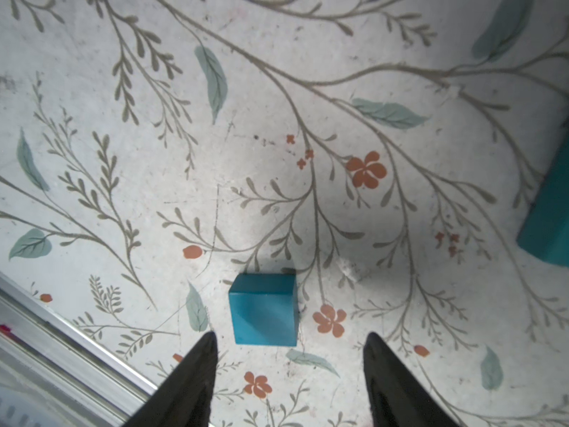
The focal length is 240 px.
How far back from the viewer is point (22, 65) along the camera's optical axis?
4.24 inches

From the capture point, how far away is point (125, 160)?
0.11 metres

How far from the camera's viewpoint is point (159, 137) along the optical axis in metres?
0.11

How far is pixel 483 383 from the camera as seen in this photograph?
0.12 meters

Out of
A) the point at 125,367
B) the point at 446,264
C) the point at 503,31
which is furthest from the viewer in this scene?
the point at 125,367

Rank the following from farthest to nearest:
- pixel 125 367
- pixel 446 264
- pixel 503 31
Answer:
pixel 125 367 > pixel 446 264 > pixel 503 31

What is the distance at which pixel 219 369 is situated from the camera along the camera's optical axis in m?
0.15

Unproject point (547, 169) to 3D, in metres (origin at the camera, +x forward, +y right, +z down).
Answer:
(0.086, 0.099, -0.015)

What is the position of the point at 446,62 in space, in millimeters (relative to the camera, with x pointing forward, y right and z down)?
(82, 58, -50)

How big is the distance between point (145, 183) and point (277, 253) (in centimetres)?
7.0

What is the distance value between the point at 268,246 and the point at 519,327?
12.2 centimetres

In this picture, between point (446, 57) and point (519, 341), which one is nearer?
point (446, 57)

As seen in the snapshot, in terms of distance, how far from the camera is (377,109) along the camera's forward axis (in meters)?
0.09

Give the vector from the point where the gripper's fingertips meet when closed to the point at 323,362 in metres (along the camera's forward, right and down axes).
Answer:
(0.037, 0.018, 0.028)

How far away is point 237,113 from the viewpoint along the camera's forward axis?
10.0 cm

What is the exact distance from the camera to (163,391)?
68 millimetres

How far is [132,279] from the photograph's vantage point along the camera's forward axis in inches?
5.32

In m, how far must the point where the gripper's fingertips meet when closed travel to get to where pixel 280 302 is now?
0.02

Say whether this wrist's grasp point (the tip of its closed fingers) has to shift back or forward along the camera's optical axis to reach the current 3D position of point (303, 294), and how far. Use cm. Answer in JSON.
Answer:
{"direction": "forward", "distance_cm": 2.5}

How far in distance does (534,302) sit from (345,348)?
0.287 ft

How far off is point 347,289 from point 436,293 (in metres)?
0.04

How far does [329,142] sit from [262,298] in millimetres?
70

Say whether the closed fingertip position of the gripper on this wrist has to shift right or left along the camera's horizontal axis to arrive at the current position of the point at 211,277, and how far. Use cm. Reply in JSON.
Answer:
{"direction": "left", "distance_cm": 4.2}

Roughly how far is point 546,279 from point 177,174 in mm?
167

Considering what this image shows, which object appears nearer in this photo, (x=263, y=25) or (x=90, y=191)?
(x=263, y=25)

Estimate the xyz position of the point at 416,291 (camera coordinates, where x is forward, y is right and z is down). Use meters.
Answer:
(0.111, 0.062, 0.034)
